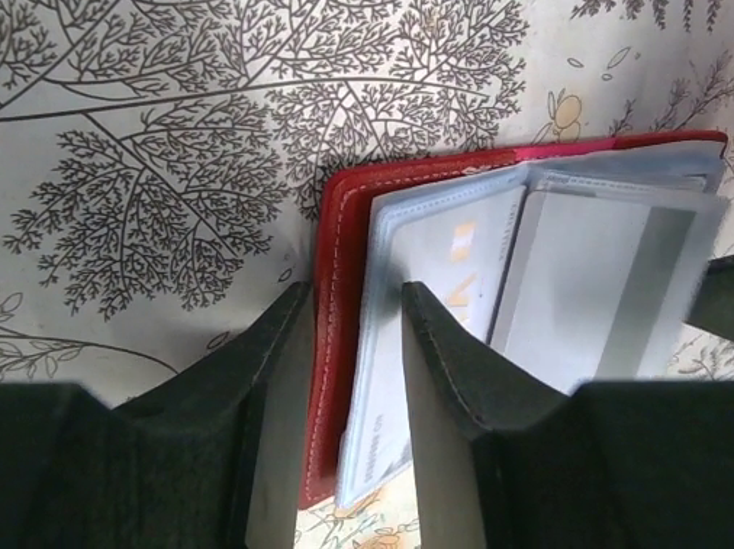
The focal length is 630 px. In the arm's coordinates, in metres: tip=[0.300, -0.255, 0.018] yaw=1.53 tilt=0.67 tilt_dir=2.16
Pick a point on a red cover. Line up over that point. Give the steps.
Red cover: pixel (359, 183)
Spot straight below the gripper: (359, 286)
Error right in the picture ~ 0.003 m
Error up in the picture ~ 0.025 m
Picture right, in the arm's axes = (cos(yaw), sin(yaw)) = (cos(1.53), sin(1.53)) = (0.041, 0.999)
Picture up, in the arm's axes = (-sin(yaw), cos(yaw)) = (-0.999, 0.041)
Move = error right * picture right + error up * picture up = 0.003 * (0.041, 0.999) + 0.025 * (-0.999, 0.041) = (-0.025, 0.004) m
Target = tip + move = (0.300, -0.255) + (-0.025, 0.004) = (0.275, -0.251) m
Length of the move = sqrt((-0.025)**2 + 0.004**2) = 0.025 m
Lined up to begin with (within 0.02 m)? 0.025 >= 0.02, so no
